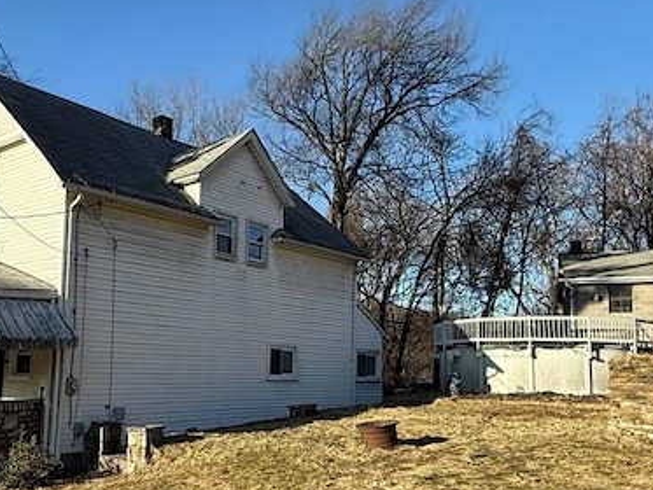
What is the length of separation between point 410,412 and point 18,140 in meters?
10.9

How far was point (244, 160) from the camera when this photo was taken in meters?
16.8

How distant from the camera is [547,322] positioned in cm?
2161

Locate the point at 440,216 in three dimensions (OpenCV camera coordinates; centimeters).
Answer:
(536, -132, 3230)

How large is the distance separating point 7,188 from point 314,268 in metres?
8.62

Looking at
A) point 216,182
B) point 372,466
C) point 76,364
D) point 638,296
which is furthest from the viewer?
point 638,296

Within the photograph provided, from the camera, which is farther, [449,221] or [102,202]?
[449,221]

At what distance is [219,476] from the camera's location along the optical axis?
924cm

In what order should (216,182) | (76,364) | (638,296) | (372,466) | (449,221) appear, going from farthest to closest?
(449,221) → (638,296) → (216,182) → (76,364) → (372,466)

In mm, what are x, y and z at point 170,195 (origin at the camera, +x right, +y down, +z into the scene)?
(-3600, -1141, 14853)

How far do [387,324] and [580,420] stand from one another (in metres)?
22.1

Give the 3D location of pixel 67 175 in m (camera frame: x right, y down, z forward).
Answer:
(-5.05, -1.35, 12.39)

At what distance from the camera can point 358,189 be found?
1259 inches

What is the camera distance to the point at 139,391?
43.8 ft

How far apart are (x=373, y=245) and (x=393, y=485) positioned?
2437cm

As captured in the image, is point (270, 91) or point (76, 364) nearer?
point (76, 364)

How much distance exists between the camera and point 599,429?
10.9 meters

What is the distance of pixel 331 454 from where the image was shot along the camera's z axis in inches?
399

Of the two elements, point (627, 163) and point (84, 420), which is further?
point (627, 163)

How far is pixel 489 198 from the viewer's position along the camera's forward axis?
31848mm

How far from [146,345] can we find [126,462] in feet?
10.2

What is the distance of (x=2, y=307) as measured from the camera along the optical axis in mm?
11099

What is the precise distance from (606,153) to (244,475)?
32414 millimetres
